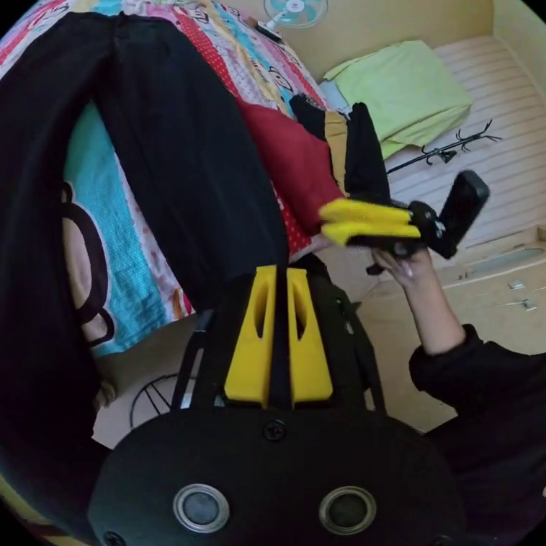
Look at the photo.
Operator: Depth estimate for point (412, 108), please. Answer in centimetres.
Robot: 119.6 centimetres.
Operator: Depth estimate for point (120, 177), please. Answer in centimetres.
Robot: 16.9 centimetres.
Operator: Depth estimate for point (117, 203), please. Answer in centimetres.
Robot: 16.6 centimetres.
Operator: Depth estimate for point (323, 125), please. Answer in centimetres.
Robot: 55.3 centimetres.
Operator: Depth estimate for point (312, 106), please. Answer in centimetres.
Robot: 56.4 centimetres.
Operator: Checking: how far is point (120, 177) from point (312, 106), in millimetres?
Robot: It comes to 692 millimetres.
